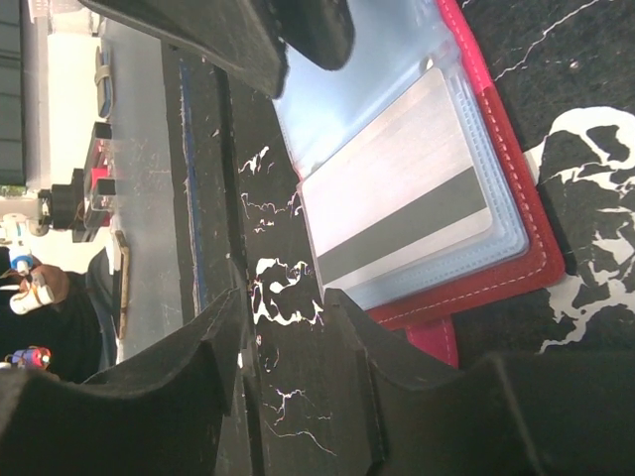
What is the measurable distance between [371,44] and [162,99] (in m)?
0.35

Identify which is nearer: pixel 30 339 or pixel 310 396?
pixel 310 396

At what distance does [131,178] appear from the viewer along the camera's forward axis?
604mm

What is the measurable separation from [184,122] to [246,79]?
0.943 ft

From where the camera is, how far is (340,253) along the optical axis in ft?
0.59

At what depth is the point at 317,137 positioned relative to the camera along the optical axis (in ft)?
0.63

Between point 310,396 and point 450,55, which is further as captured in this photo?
point 310,396

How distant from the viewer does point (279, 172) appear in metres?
0.24

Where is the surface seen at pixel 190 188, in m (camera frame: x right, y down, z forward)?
(-0.112, -0.043, 0.372)

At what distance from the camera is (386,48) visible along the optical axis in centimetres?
15.7

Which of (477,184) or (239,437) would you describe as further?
(239,437)

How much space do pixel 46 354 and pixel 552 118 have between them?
120.9cm

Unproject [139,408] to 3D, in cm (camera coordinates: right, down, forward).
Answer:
(-2.4, 2.3, 5.7)

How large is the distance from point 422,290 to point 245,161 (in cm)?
16.9

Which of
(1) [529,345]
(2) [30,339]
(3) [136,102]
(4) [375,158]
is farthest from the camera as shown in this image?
(2) [30,339]

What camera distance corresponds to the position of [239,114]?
282 millimetres

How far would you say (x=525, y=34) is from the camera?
4.80 inches

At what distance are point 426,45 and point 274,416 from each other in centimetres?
20.9

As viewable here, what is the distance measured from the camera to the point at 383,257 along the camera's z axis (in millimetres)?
158

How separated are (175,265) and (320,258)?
0.869 ft

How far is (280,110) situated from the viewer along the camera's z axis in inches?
8.72

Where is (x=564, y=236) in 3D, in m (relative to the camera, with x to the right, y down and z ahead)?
(0.063, 0.000, 0.115)

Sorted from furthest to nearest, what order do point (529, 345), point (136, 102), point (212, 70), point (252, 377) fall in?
1. point (136, 102)
2. point (212, 70)
3. point (252, 377)
4. point (529, 345)
